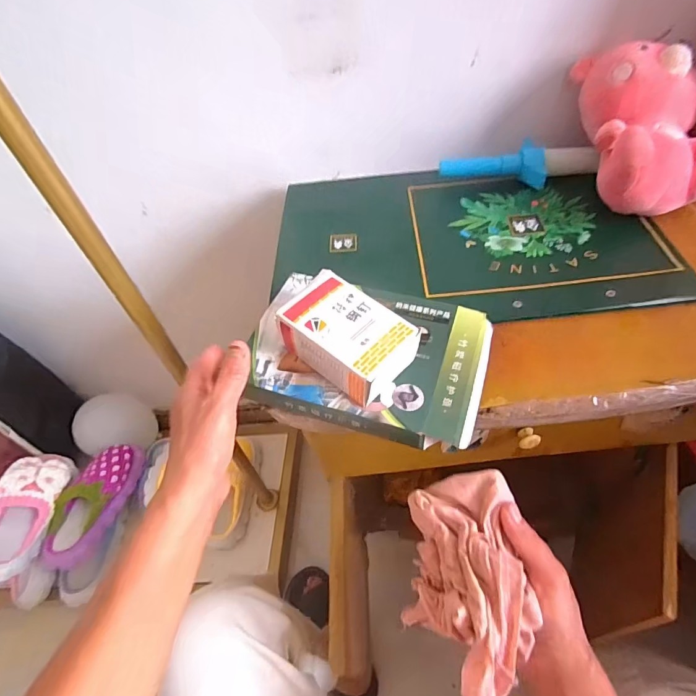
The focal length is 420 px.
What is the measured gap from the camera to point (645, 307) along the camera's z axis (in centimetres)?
41.9

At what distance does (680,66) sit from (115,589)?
73.2cm

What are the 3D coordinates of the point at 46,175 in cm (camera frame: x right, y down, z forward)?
(-26.3, -15.0, 41.1)

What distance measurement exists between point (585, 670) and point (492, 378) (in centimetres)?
23.8

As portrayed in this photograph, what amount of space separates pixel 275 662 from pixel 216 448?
0.287 meters

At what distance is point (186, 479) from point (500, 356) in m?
0.304

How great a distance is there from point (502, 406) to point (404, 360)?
10.2 centimetres

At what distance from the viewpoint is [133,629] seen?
27.7 centimetres

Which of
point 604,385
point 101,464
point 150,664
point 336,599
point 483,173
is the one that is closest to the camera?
point 150,664

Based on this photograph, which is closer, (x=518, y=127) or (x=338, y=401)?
(x=338, y=401)

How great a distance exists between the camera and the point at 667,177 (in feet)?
1.486

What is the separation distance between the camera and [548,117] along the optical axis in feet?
2.037

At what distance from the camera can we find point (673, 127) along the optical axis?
1.519ft

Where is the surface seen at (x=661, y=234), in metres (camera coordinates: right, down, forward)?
(0.384, -0.137, 0.485)

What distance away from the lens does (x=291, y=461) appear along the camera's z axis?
1.000 metres

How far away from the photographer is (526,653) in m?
0.278

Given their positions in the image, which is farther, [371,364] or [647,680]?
[647,680]

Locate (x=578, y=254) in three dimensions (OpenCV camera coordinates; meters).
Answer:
(0.279, -0.110, 0.485)

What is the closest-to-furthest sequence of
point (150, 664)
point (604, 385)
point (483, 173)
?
point (150, 664)
point (604, 385)
point (483, 173)

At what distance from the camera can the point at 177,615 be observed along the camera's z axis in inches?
11.76

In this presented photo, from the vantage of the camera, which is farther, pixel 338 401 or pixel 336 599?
pixel 336 599

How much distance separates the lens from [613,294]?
1.405 ft

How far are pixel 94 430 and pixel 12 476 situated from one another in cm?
18.3
